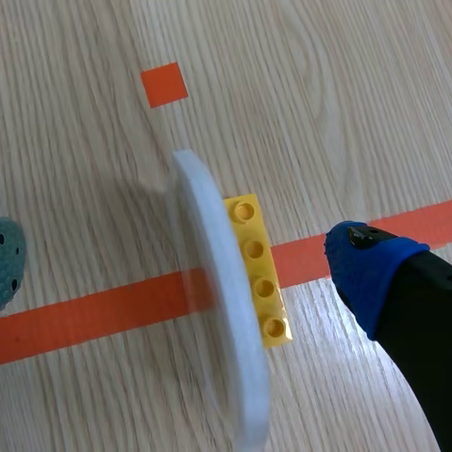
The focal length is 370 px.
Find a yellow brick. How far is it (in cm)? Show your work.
Location: (243, 208)
Endpoints: (240, 196), (280, 344)
Apparent span = sqrt((280 - 240)^2 + (344 - 196)^2) = 153 px
Real span: about 6.2 cm
Depth = focal length * real span / apparent span = 370 * 6.2 / 153 = 15.0 cm
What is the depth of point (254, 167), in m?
0.184
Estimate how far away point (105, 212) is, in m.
0.177
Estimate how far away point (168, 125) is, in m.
0.185
